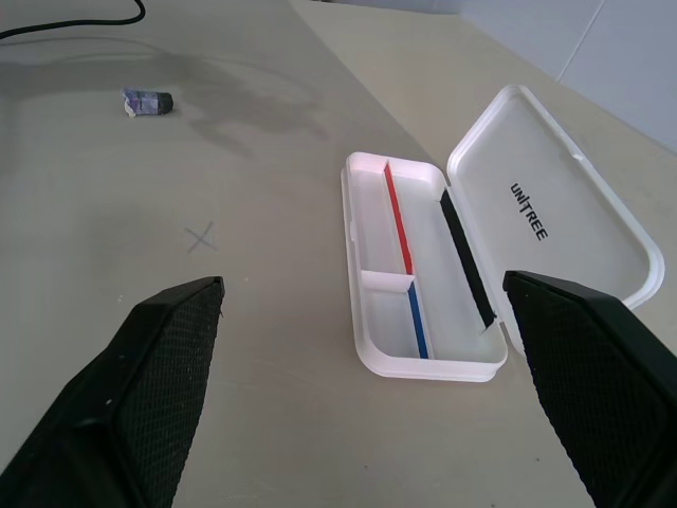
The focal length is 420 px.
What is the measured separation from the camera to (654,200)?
0.442m

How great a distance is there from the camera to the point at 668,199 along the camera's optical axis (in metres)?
0.447

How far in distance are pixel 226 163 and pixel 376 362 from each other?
0.201 m

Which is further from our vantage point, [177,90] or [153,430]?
[177,90]

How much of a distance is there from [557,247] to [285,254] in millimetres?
161

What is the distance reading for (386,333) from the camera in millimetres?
250

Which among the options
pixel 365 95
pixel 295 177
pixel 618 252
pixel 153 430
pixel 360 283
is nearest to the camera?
pixel 153 430

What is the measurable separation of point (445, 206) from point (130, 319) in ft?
0.976

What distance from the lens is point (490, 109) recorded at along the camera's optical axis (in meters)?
0.308

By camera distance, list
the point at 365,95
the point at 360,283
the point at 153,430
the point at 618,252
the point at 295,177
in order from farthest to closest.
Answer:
the point at 365,95, the point at 295,177, the point at 360,283, the point at 618,252, the point at 153,430

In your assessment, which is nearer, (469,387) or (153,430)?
(153,430)

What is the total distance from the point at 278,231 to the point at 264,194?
1.62 inches

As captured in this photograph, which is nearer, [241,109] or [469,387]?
[469,387]

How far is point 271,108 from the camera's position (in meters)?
0.406

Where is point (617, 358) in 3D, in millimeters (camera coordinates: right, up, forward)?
(44, -16, 63)

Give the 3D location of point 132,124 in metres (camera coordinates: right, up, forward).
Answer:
(-0.165, 0.106, 0.341)

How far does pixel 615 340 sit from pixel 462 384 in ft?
0.593

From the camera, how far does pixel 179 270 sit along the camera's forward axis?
0.248 m

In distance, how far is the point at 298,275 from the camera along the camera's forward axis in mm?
263

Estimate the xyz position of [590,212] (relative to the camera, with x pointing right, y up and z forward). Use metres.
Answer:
(0.132, 0.021, 0.212)

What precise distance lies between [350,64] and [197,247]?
0.359m

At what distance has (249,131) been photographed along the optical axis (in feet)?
1.212

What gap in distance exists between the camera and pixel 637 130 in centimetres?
58.6
